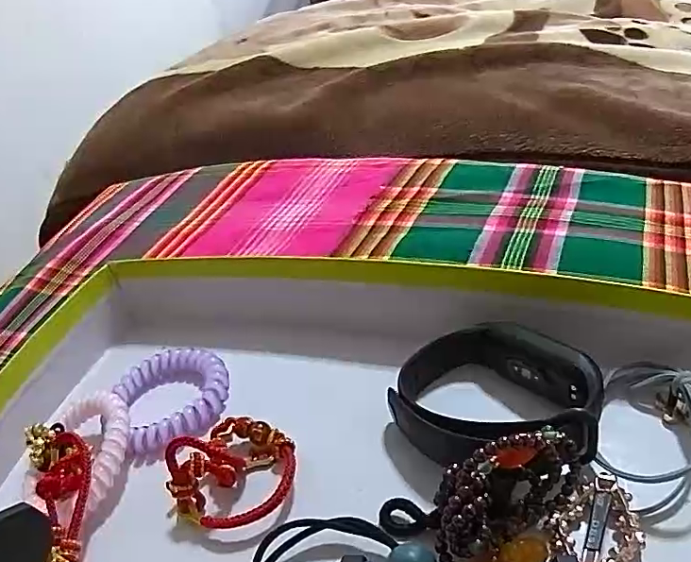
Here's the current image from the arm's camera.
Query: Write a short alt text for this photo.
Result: A shallow box with a yellow-green rim holds bracelets, hair ties and a black wristband on a plaid cloth.
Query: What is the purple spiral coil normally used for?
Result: Tying up hair
Query: How distant is the brown blanket located at (601, 78) from the point at (287, 414)? Roughly is fine.
Result: 66 centimeters
Query: Does the point at (182, 378) sit beyond the 10 centimeters mark from the camera? Answer yes or no.
Result: yes
Query: dist the point at (99, 494) to the point at (182, 378)? Roughly is fine.
Result: 6 centimeters
Query: What's the z-distance of the brown blanket located at (601, 78) from the camera? Roughly is fine.
Result: 67 centimeters
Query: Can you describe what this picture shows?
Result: An open box of bracelets, coiled hair ties and a black fitness band sits on a colourful plaid cloth, with a brown and cream blanket behind it.
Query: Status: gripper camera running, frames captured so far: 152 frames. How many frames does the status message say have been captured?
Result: The status message says 152 frames have been captured.
